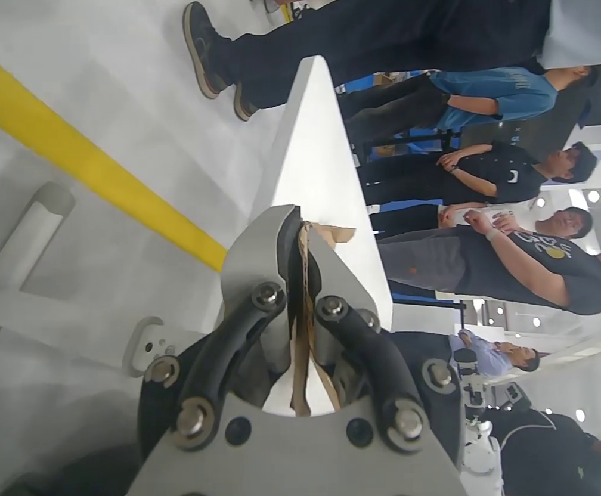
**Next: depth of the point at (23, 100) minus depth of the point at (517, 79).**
-28.2 inches

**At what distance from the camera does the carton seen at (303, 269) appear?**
4.5 inches

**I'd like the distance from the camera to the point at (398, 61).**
32.2 inches

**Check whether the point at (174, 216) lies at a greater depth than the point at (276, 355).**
yes

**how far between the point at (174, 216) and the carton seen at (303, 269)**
34.6 inches

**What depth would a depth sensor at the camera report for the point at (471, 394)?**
26.9 inches

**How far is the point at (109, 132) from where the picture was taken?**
26.8 inches

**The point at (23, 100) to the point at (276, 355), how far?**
30.0 inches

